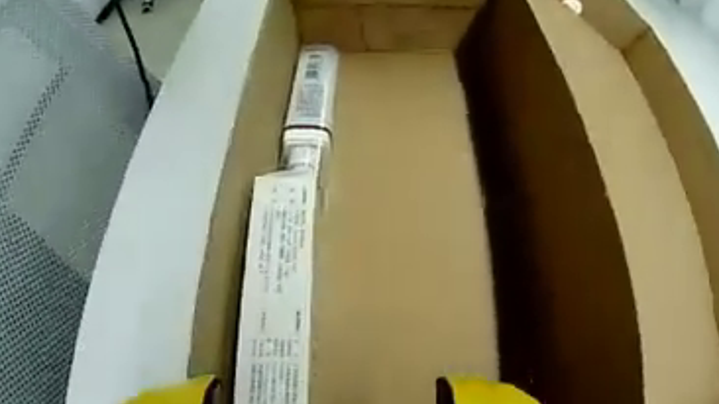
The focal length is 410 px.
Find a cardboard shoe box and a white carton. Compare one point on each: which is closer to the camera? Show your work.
Cardboard shoe box: at (533, 228), depth ≈ 20.2 cm
White carton: at (276, 304), depth ≈ 15.4 cm
Depths: 15.4 < 20.2
Answer: white carton
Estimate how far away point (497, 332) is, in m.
0.20
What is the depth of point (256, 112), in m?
0.20
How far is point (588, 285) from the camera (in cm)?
14.6
